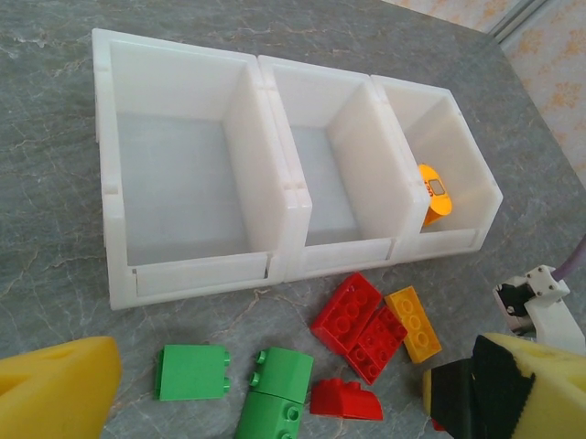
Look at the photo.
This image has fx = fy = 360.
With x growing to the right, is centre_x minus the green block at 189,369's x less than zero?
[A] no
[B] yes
A

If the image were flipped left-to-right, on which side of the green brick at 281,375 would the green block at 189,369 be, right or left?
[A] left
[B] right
B

